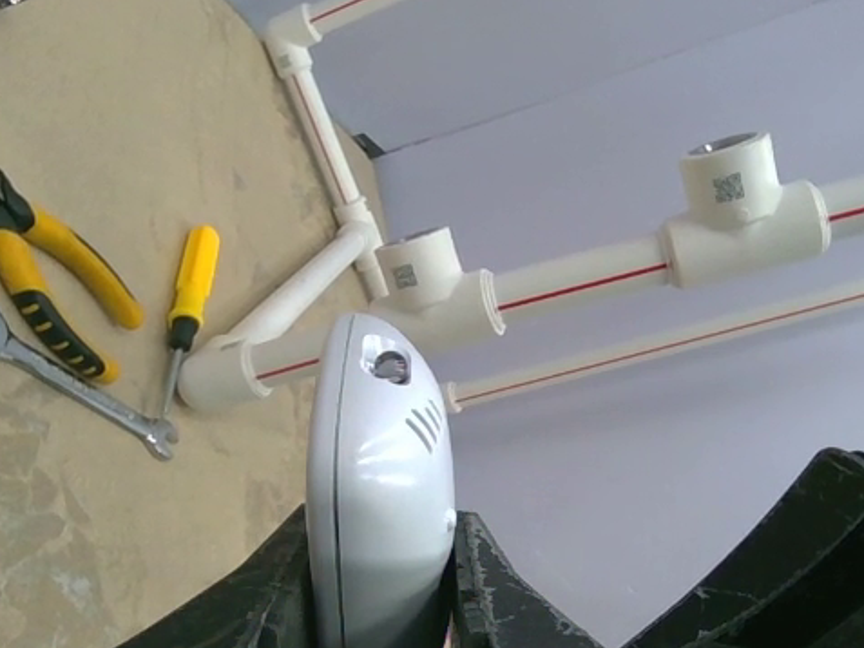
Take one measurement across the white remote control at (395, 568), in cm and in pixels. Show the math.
Actual size ≈ 2.0 cm
Edge pixels: (310, 568), (450, 568)
Size in the image = 450 − 310 = 140 px
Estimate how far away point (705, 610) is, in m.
0.179
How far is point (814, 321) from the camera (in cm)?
79.3
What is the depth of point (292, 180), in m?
0.671
